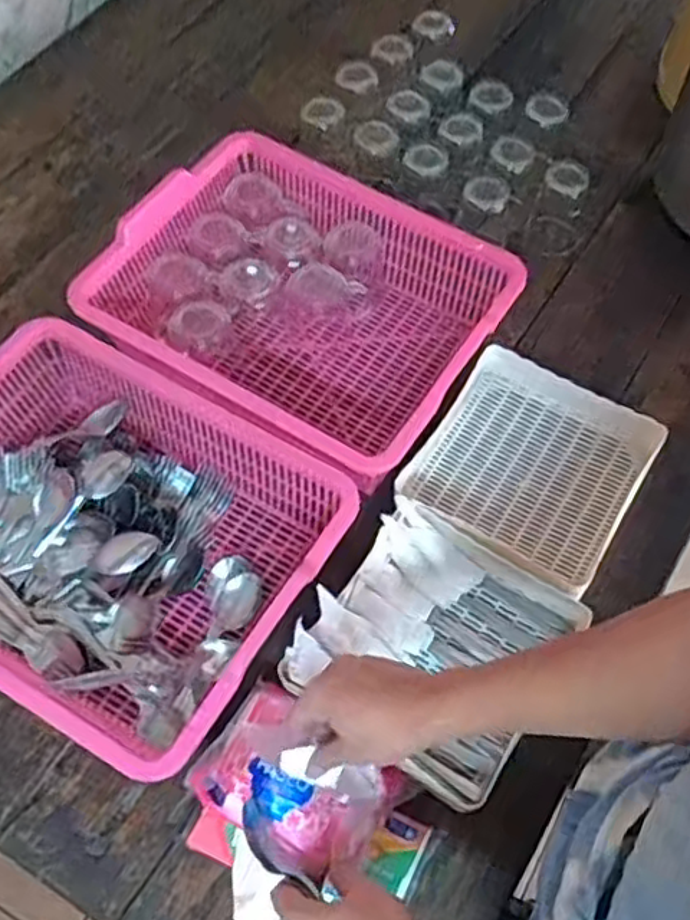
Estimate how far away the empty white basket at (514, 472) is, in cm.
83.3
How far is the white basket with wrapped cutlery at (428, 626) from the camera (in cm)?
74.6
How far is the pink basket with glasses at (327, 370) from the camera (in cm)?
87.6
